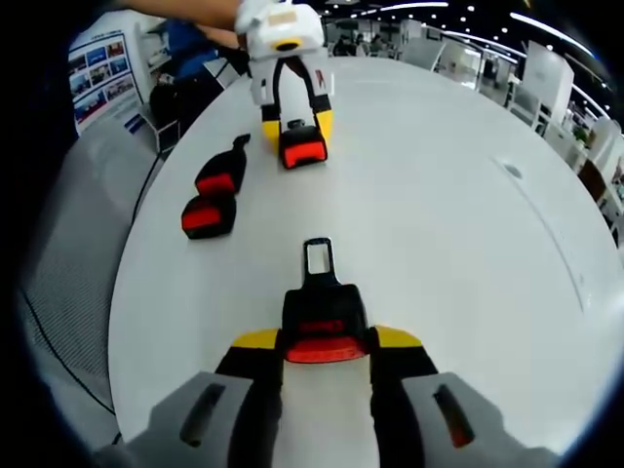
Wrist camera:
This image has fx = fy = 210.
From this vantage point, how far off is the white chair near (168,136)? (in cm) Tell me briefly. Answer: 125.5cm from the camera.
